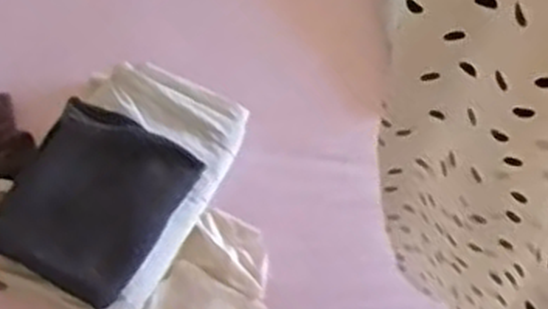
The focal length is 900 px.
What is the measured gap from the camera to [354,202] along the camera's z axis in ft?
3.69

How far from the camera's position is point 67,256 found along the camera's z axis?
3.334 ft

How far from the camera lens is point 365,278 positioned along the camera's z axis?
107.1cm

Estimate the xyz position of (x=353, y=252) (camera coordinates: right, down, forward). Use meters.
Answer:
(0.096, 0.119, 1.089)

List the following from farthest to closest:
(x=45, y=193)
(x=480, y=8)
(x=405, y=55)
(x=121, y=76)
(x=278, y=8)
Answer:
(x=278, y=8) > (x=121, y=76) > (x=45, y=193) > (x=405, y=55) > (x=480, y=8)

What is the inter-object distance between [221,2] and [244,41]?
0.233ft

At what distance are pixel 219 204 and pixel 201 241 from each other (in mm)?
65

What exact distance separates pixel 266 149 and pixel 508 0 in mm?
741

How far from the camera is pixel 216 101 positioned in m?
1.14

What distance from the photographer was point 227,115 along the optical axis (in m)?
1.14

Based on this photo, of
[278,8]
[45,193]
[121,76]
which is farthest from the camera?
[278,8]

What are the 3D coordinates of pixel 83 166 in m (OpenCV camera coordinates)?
(-0.220, 0.014, 1.037)

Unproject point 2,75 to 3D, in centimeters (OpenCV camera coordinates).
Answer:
(-37.0, -10.7, 123.2)

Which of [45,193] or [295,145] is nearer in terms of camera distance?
[45,193]

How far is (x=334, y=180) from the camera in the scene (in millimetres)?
1140

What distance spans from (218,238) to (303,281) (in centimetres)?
11.7

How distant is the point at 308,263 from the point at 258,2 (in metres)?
0.40

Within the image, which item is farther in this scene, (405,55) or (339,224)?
(339,224)

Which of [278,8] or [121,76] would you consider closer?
[121,76]

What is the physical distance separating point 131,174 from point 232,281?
17.3 centimetres

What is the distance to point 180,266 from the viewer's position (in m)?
1.06

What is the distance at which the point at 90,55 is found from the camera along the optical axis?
4.148ft

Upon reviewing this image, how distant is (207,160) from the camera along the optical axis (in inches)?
43.82
